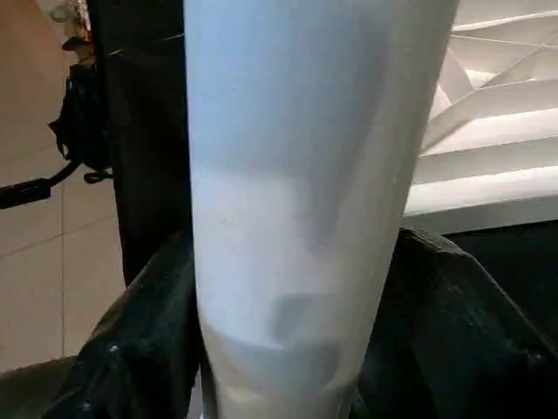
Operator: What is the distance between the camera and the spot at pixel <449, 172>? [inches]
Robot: About 10.4 in.
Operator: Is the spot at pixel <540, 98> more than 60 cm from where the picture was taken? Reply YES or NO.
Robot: NO.
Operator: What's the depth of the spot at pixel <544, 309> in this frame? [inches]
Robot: About 8.8 in.
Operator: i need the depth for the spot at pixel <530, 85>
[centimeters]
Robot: About 31.1 cm.
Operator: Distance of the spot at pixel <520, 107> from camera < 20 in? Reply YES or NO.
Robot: YES.
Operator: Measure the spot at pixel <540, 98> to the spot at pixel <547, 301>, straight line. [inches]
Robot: About 7.6 in.
